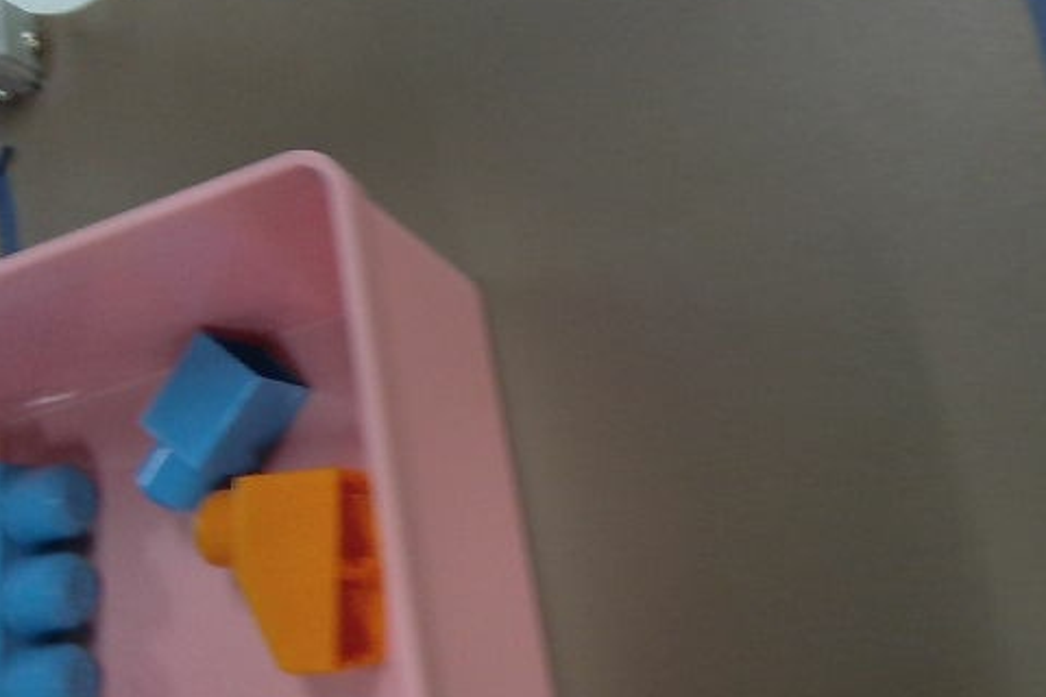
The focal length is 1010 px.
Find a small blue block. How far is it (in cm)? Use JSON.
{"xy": [232, 399], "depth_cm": 33.3}
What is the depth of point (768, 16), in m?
0.341
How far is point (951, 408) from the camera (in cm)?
30.5
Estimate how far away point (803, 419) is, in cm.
31.6
